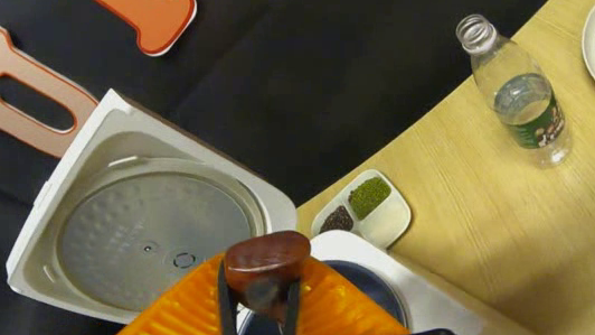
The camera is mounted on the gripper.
> Assess if the spot at pixel column 245, row 146 is at a larger distance from the camera than the spot seen at column 265, row 259. Return JSON.
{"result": true}
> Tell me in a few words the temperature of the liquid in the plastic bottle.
Can't tell from the photo
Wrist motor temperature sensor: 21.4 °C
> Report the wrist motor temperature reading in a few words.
21.4 °C
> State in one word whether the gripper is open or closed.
Closed
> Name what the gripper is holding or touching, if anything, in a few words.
A glossy reddish-brown object
